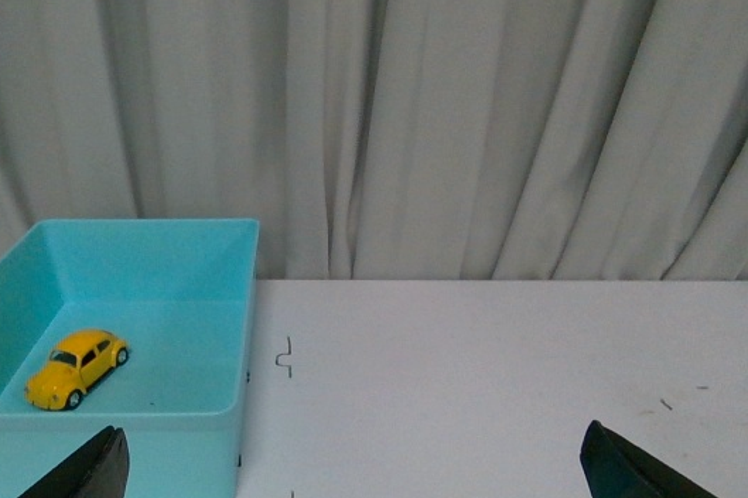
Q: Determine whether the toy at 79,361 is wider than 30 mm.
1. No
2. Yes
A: 2
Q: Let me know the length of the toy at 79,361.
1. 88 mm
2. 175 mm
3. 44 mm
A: 1
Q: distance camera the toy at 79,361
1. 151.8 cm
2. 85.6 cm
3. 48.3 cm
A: 3
